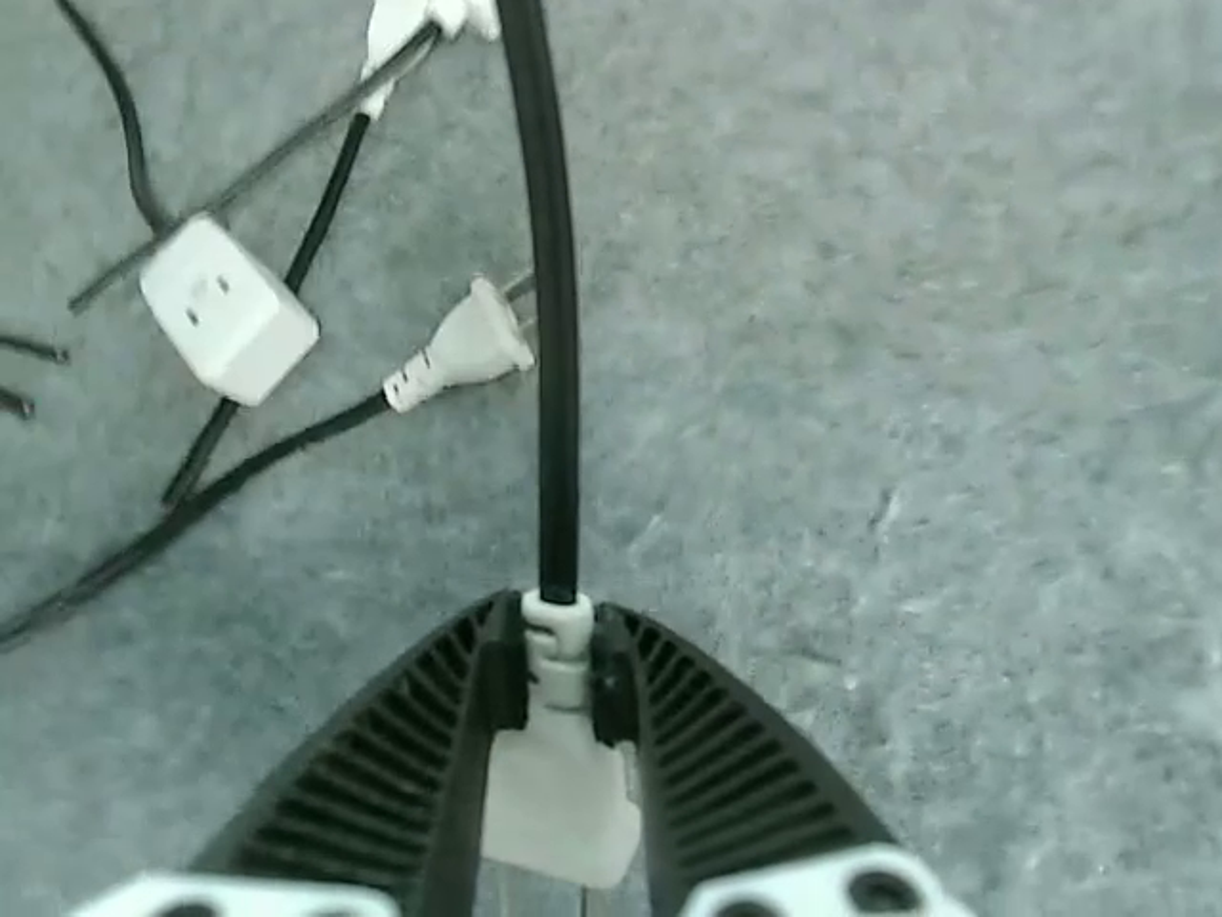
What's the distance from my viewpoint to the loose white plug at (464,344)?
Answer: 217 mm
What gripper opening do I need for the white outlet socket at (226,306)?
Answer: 32 mm
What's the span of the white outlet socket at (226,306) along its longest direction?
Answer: 52 mm
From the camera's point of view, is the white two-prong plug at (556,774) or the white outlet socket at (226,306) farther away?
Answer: The white outlet socket
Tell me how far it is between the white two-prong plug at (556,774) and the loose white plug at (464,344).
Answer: 123 mm
